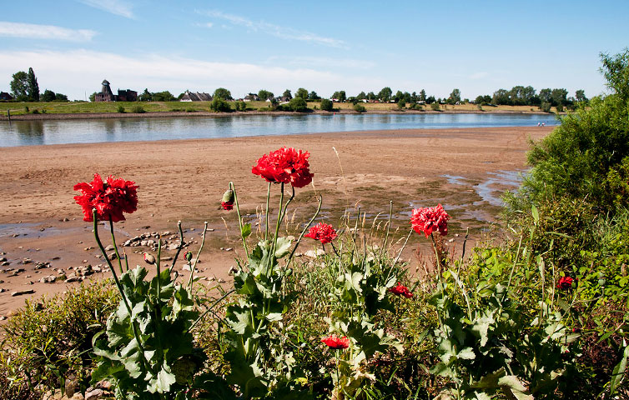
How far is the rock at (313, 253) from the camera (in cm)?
617.2
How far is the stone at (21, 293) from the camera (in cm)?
541.8
